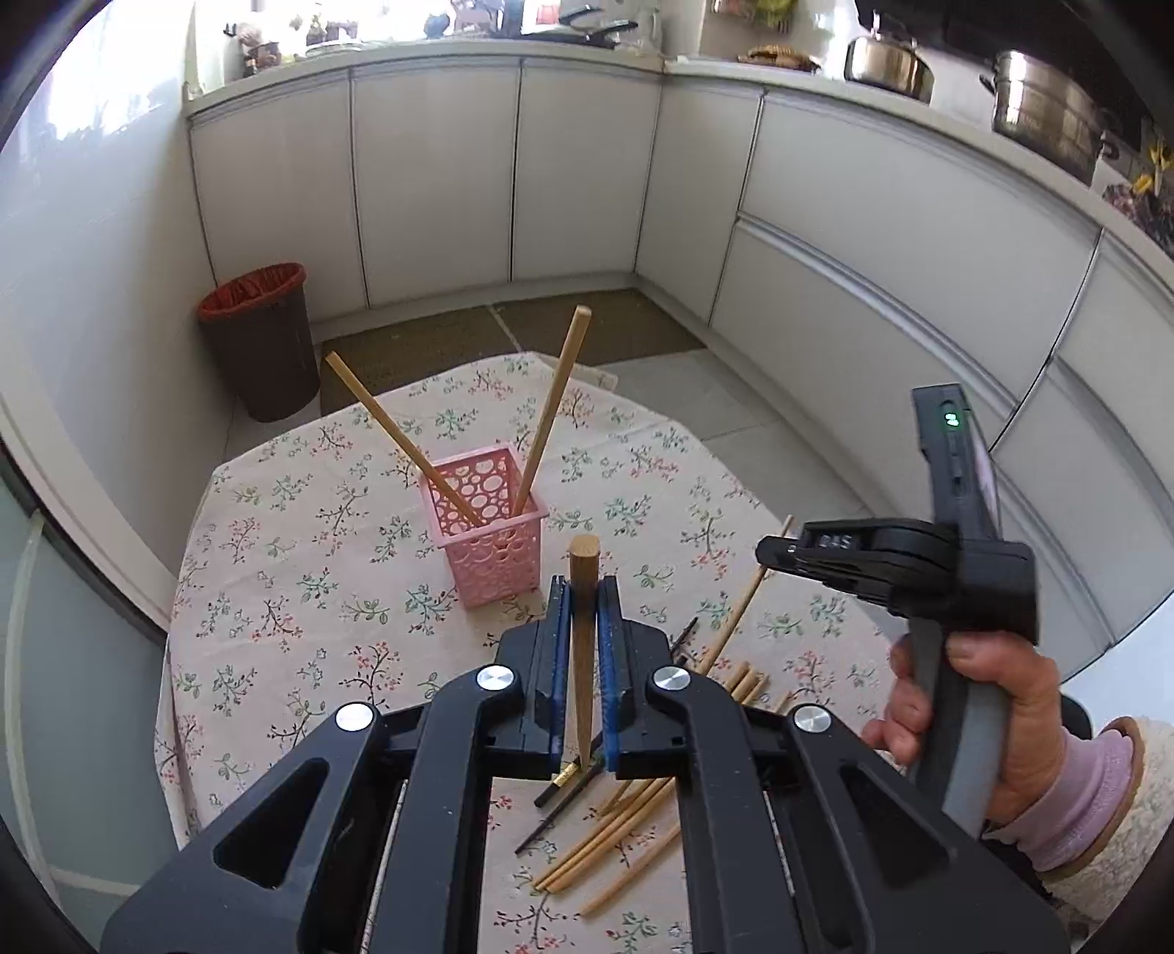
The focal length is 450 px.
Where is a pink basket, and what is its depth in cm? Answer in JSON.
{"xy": [495, 561], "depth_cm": 31.4}
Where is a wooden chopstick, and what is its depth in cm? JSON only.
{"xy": [422, 461], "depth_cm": 30.4}
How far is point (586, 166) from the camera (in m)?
0.999
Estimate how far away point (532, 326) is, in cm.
116.9
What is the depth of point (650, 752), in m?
0.064
